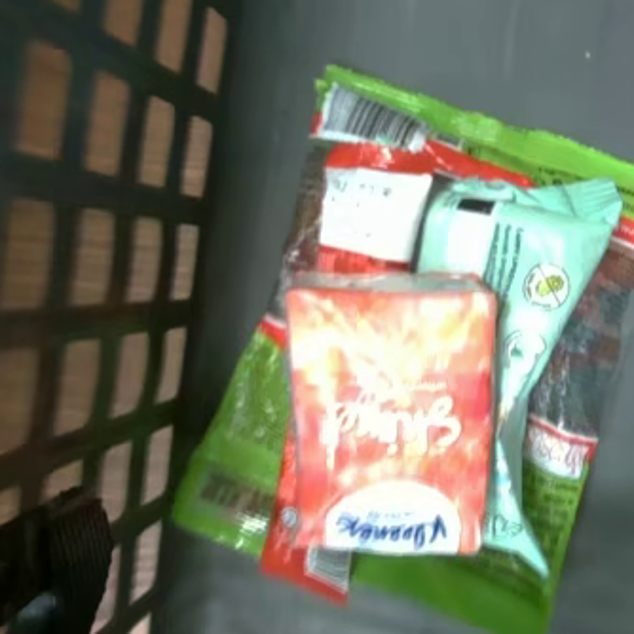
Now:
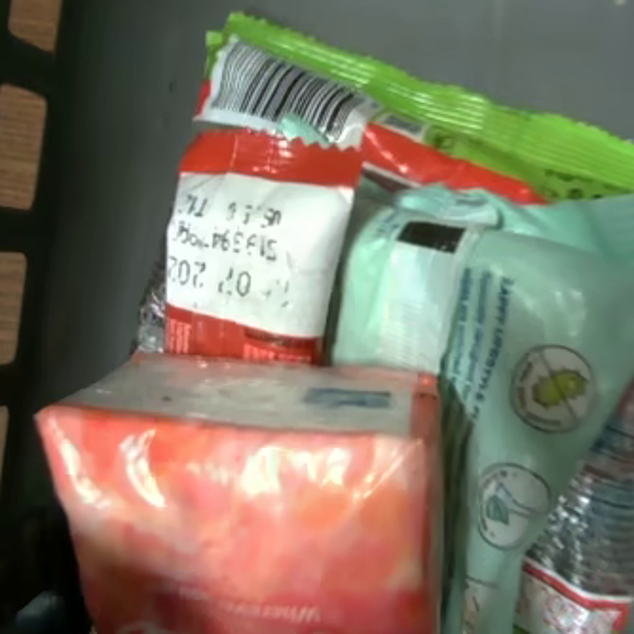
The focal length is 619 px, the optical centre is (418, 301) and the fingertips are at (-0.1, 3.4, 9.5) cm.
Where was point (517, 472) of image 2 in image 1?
[528, 334]
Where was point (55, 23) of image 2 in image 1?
[219, 76]
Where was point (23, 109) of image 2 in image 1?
[201, 135]
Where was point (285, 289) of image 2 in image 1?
[394, 234]
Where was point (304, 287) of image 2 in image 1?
[404, 233]
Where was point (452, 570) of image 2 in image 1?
[497, 380]
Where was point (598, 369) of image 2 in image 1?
[571, 275]
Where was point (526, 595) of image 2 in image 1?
[529, 434]
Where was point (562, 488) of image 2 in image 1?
[552, 351]
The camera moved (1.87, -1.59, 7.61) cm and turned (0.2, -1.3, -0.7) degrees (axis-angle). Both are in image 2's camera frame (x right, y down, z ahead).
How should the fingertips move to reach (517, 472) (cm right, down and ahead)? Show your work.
Same point in image 1: (528, 334)
Lens distortion: small
Corrected for the turn = (528, 334) rotated by (-0.2, 1.3, 0.7) degrees = (542, 338)
Shift in y = 338 - 472 = -134 px
Pixels from centre = 338 - 301 = 37 px
Depth = (focal length · move down - pixels from centre · move ahead) / shift = (619 · (-1.59) - 37 · 7.61) / (-134) = (-984.21 - 281.57) / (-134) = -1265.78 / (-134) = 9.4 cm
Right of the camera = (x - centre x) · depth / focal length = (517 - 418) · 9.4 / 619 = 1.5 cm
Down from the camera = (y - centre y) · depth / focal length = (472 - 301) · 9.4 / 619 = 2.6 cm
Offset = (right, down, depth) - fingertips = (1.5, 2.6, 9.4) - (-0.1, 3.4, 9.5) = (1.6, -0.8, -0.1) cm
Would the fingertips close on that exact spot? yes
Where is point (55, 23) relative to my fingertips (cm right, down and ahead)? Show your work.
Same point in image 1: (219, 76)
Lens distortion: small
Corrected for the turn = (219, 76) rotated by (-0.2, 1.3, 0.7) degrees = (237, 78)
Shift in x = 237 - 55 = 182 px
Pixels from centre = 237 - 418 = -181 px
Depth = (focal length · move right - pixels from centre · move ahead) / shift = (619 · 1.87 - (-181) · 7.61) / 182 = (1157.53 - (-1377.41)) / 182 = 2534.94 / 182 = 13.9 cm
Right of the camera = (x - centre x) · depth / focal length = (55 - 418) · 13.9 / 619 = -8.2 cm
Down from the camera = (y - centre y) · depth / focal length = (23 - 301) · 13.9 / 619 = -6.2 cm
Offset = (right, down, depth) - fingertips = (-8.2, -6.2, 13.9) - (-0.1, 3.4, 9.5) = (-8.1, -9.6, 4.4) cm
Would the fingertips close on that exact spot? no
